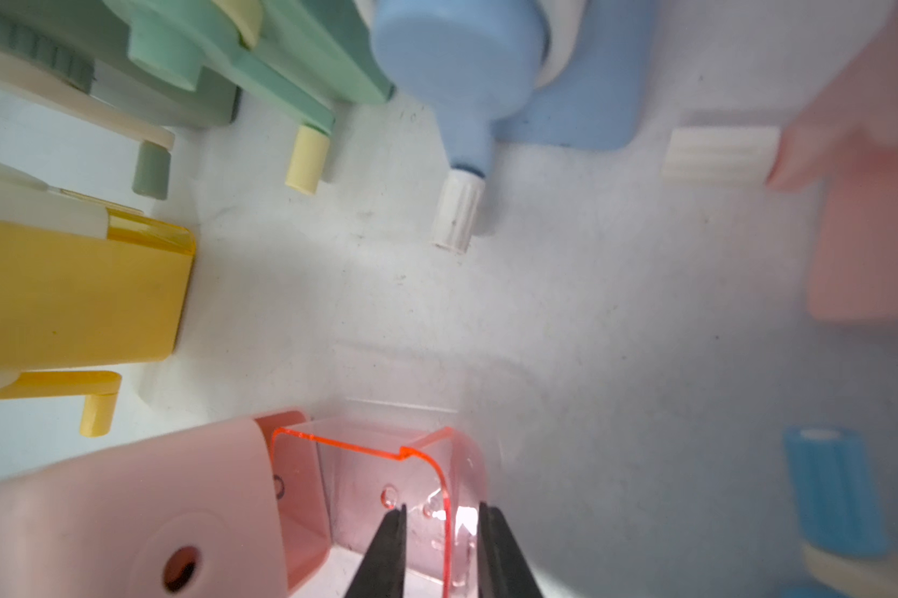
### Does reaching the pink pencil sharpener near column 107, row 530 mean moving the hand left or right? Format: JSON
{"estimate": "left"}

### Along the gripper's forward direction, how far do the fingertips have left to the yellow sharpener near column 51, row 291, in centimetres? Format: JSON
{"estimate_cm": 6}

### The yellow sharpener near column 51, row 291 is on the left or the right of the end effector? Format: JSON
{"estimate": "left"}

